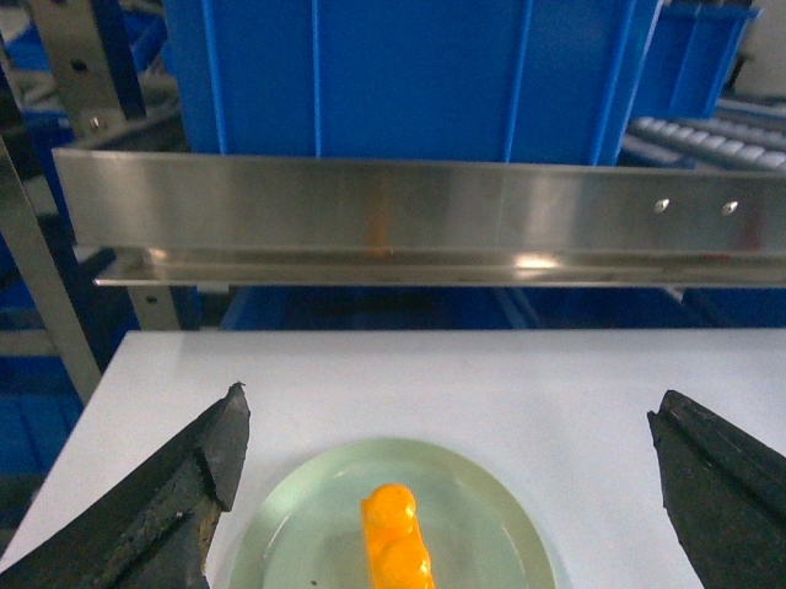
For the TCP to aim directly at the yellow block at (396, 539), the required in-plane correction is 1.2 centimeters left and 16.5 centimeters down.
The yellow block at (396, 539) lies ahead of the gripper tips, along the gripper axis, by 8.4 centimeters.
